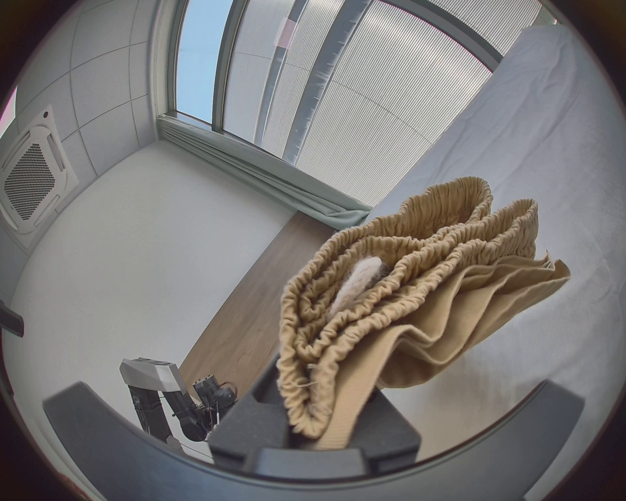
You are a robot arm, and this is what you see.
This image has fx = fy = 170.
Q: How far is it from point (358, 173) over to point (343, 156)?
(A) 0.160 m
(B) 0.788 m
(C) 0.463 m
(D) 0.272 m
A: (A)
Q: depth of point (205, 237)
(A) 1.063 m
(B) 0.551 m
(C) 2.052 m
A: (A)
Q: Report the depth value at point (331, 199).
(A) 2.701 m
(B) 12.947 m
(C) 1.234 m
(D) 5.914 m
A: (C)
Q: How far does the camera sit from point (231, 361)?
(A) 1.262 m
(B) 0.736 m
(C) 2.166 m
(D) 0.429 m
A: (B)
